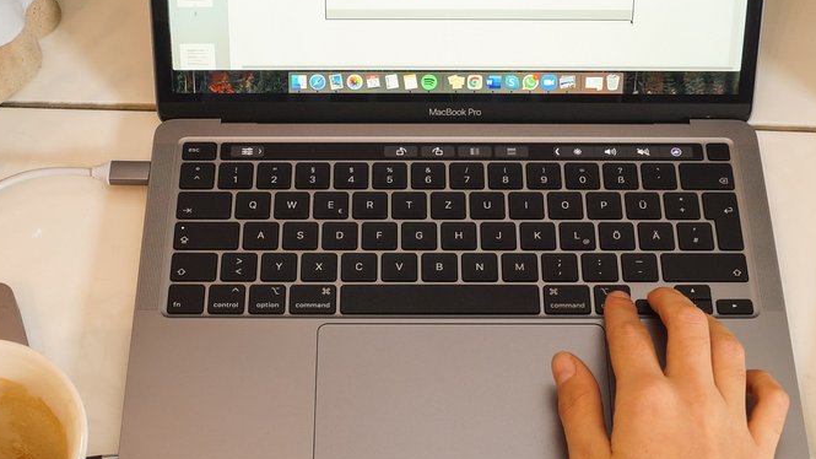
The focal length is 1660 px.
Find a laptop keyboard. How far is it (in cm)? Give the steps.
Pixel: (452, 228)
Opposite edges: (174, 233), (739, 223)
Apparent size = sqrt((739 - 174)^2 + (233 - 223)^2) = 565 px
Actual size: about 26.7 cm
Distance = focal length * actual size / apparent size = 1660 * 26.7 / 565 = 78.4 cm
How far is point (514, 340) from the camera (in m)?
0.749
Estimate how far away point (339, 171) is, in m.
0.803
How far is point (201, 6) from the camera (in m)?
0.803
